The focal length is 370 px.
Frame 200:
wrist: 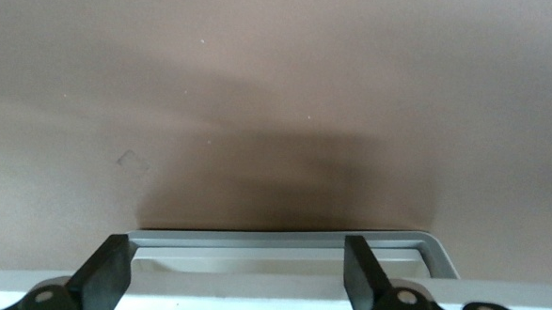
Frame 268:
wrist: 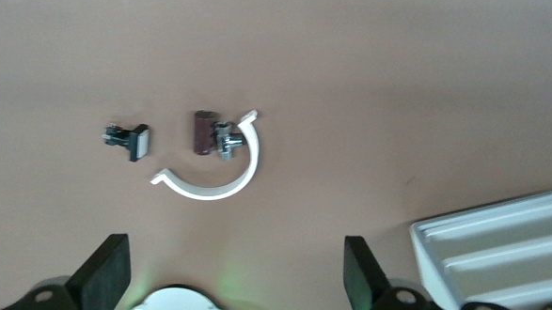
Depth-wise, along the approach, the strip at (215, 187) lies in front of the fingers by 16 in.
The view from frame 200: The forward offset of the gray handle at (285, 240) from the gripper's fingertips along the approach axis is 6 in.
